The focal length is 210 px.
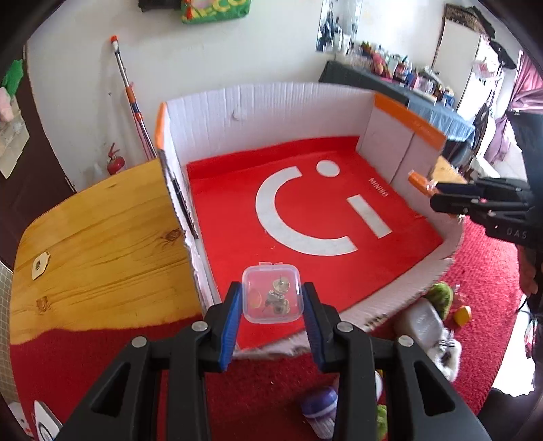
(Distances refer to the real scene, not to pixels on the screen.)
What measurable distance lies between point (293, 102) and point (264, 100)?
37mm

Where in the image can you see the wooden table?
[102,237]

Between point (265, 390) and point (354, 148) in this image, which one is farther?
point (354, 148)

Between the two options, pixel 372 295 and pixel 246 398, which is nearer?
pixel 246 398

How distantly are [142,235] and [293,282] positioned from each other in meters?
0.17

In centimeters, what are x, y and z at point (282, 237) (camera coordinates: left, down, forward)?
(-1.0, 0.2, 19.8)

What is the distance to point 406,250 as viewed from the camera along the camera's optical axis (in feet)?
0.62

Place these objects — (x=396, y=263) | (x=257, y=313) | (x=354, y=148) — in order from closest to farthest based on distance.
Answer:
(x=257, y=313) < (x=396, y=263) < (x=354, y=148)

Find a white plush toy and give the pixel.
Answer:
(448, 356)

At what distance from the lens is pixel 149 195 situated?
23.0cm

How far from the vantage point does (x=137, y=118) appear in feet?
2.54

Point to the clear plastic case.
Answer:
[272,293]

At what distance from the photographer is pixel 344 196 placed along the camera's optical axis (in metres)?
0.24

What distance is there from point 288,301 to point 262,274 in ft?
0.07

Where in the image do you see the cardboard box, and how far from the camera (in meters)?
(272,112), 0.210 meters

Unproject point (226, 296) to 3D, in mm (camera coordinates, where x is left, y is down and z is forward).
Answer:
(23, 30, 99)

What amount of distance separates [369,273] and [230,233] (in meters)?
0.14

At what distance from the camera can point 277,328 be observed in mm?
146

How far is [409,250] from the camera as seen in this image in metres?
0.19

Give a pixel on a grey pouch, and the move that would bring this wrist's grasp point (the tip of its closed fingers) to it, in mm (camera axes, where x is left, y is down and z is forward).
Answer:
(419,322), offset (-128, 41, 5)

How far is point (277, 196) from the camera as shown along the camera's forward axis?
22.9cm

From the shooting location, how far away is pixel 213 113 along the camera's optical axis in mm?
184
